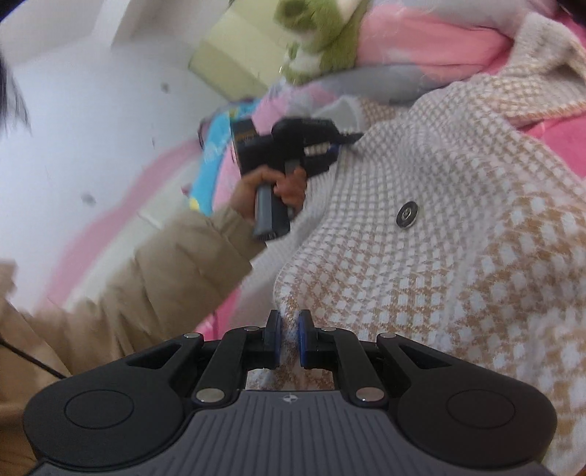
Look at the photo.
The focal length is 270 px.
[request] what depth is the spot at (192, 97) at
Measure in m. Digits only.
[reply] 1.93
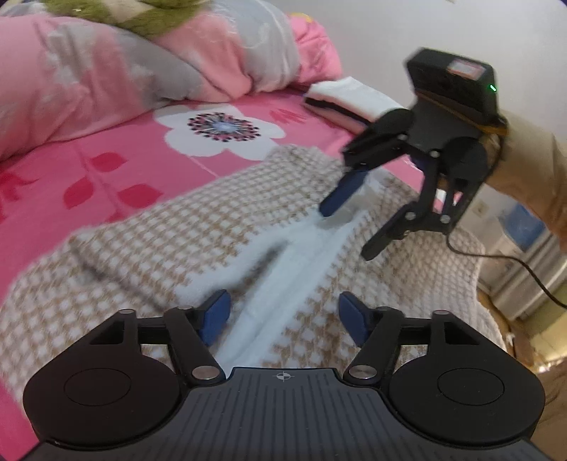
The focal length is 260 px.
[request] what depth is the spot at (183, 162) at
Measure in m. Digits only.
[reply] 0.33
